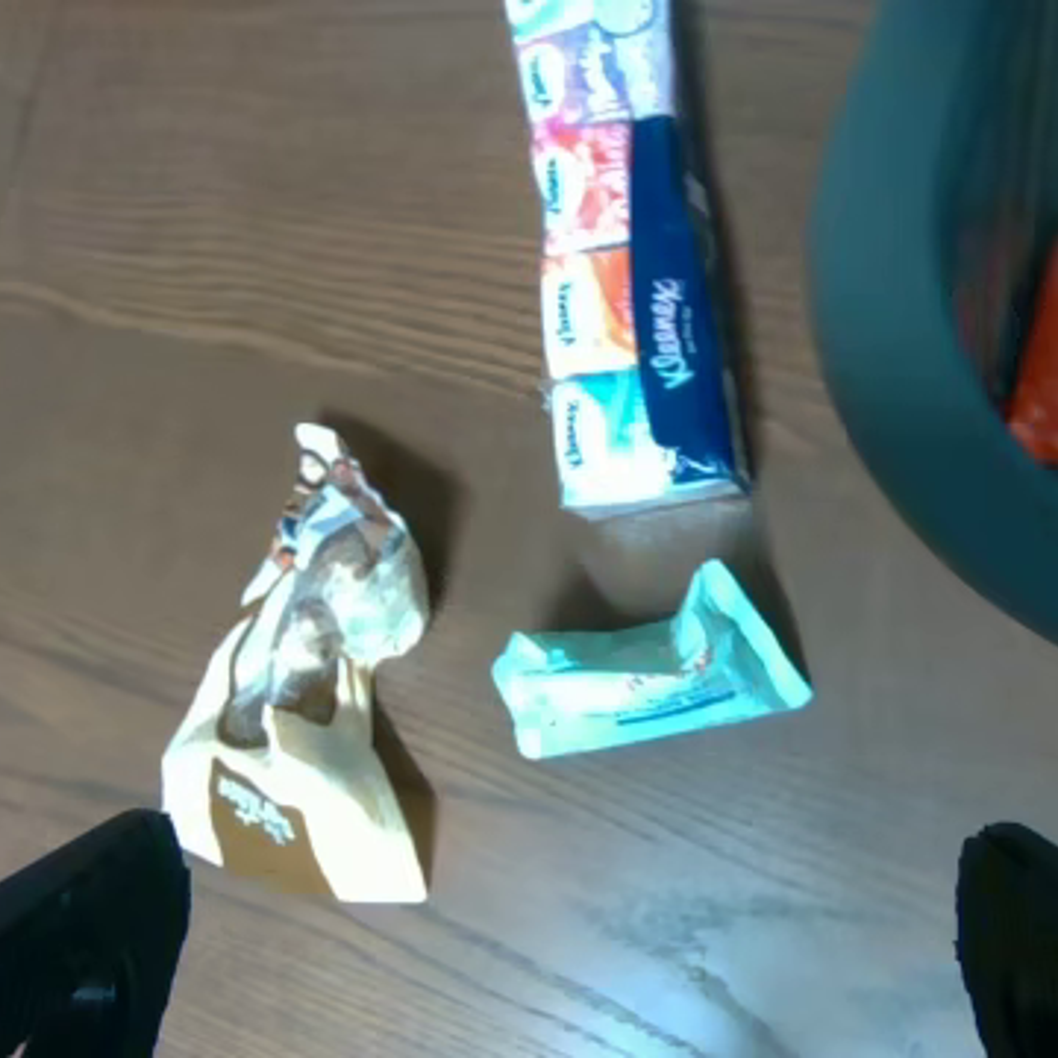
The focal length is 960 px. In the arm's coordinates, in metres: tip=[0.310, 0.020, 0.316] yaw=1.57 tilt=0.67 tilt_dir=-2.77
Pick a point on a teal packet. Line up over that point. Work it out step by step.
Teal packet: pixel (601, 689)
Where the gripper would land: (780, 725)
Gap right in the picture: about -0.066 m
Gap up in the picture: about 0.016 m
Picture right, in the arm's axes = (cos(yaw), sin(yaw)) = (cos(1.57), sin(1.57)) = (0.001, 1.000)
Picture up, in the arm's axes = (-sin(yaw), cos(yaw)) = (-1.000, 0.001)
Move = gap right * picture right + gap up * picture up = -0.066 * (0.001, 1.000) + 0.016 * (-1.000, 0.001) = (-0.016, -0.066) m
Target = tip + move = (0.310, 0.020) + (-0.016, -0.066) = (0.294, -0.046) m
Length of the move = sqrt((-0.016)^2 + (-0.066)^2) = 0.068 m
Lined up to begin with (within 0.02 m)? 0.068 >= 0.02, so no
